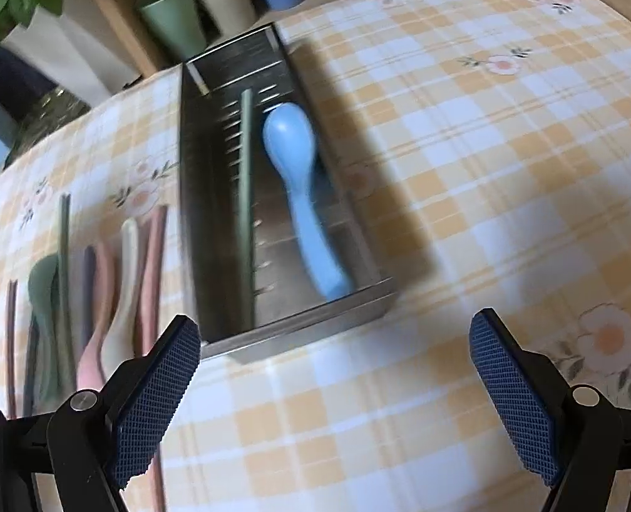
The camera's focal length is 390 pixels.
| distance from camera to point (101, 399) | 7 cm |
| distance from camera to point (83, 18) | 34 cm |
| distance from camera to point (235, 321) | 21 cm |
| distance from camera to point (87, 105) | 47 cm |
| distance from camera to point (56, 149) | 40 cm |
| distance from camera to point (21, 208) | 36 cm |
